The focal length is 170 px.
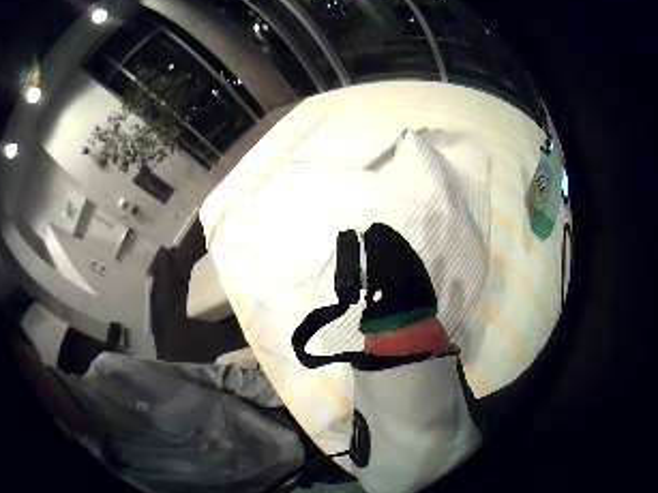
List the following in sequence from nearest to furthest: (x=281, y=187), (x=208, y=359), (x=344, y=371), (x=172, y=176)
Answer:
(x=344, y=371)
(x=281, y=187)
(x=208, y=359)
(x=172, y=176)

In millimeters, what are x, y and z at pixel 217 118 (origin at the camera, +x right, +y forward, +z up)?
(-1904, 2003, 2342)

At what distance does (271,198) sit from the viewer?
0.39m

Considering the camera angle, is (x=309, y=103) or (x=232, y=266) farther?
(x=309, y=103)

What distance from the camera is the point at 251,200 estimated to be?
440 millimetres

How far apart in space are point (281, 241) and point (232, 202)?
0.34 meters

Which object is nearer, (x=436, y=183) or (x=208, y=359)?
(x=436, y=183)

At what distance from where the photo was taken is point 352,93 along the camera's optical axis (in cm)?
54.2

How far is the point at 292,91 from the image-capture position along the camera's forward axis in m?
1.82

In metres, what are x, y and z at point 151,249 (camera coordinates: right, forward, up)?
(-3.347, 2.008, -0.160)

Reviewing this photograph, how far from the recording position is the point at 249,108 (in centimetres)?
223.5

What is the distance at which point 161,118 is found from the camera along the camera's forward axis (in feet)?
2.82

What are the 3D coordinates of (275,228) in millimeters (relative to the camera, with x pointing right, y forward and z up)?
(-110, 330, 38)

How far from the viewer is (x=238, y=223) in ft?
1.34

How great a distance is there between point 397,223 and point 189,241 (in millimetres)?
3004

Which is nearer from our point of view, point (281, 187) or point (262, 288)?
point (262, 288)

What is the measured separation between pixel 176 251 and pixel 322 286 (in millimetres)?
3277

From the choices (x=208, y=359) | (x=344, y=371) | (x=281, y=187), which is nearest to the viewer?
(x=344, y=371)

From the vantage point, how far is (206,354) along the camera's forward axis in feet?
3.57

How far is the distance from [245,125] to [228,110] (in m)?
0.47

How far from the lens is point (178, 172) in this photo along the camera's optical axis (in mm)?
1792

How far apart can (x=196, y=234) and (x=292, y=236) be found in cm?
270.7

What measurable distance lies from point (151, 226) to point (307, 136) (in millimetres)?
3217
